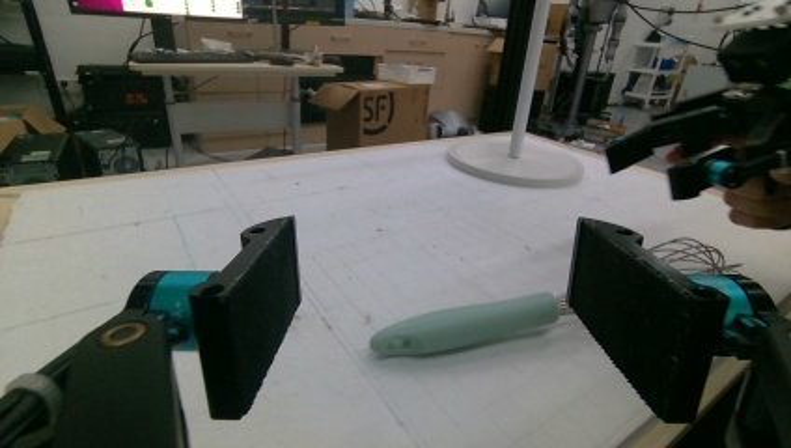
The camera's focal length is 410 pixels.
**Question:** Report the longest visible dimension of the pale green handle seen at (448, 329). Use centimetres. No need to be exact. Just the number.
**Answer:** 13

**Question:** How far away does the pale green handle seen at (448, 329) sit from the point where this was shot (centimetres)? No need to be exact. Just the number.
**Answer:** 25

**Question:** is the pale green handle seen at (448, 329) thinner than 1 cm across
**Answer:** no

